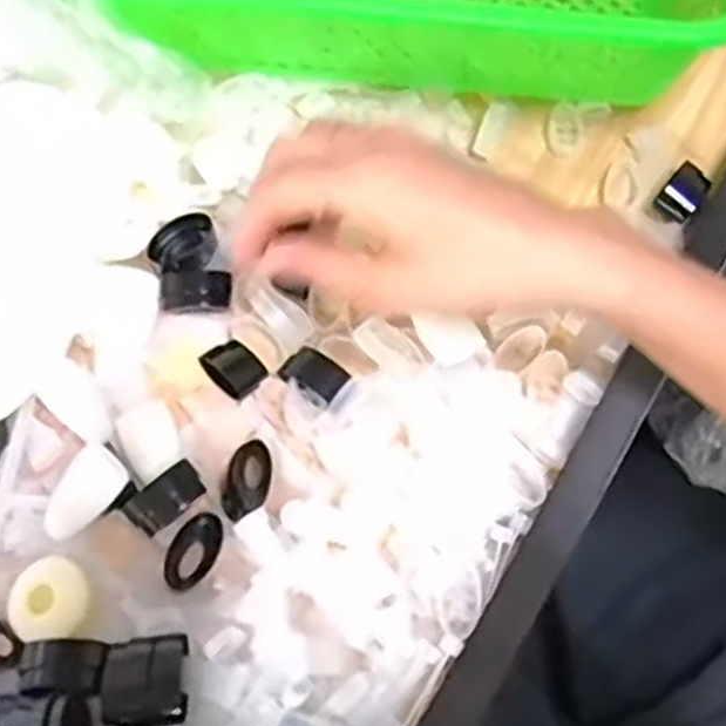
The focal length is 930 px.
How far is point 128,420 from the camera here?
435 millimetres

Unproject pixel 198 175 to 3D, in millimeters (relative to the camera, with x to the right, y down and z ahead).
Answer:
(-83, -95, 467)

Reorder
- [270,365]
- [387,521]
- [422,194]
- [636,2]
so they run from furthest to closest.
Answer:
1. [636,2]
2. [270,365]
3. [387,521]
4. [422,194]

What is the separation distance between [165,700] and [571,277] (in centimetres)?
22.4

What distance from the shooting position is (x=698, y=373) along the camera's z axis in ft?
1.20

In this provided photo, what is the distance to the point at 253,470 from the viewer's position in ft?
1.34

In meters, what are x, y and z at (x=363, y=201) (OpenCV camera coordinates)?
(0.000, -0.061, 0.346)

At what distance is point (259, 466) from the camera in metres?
0.41

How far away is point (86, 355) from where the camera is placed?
44.3 centimetres

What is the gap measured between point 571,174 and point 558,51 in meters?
0.07

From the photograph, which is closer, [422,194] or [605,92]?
[422,194]

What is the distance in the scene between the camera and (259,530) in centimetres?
40.5

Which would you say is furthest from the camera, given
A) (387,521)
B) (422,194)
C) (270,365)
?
(270,365)

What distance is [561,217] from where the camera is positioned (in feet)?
1.17

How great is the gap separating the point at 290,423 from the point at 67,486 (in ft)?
0.33

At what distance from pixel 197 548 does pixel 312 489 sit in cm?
5.5

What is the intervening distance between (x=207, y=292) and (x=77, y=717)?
19.5cm

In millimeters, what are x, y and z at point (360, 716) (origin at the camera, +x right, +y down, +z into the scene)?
(-1, 137, 368)

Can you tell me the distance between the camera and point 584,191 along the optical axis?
1.590 feet

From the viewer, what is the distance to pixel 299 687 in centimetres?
37.1

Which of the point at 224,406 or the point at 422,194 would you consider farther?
the point at 224,406

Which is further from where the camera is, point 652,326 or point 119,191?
point 119,191

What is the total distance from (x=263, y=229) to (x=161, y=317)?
110 mm
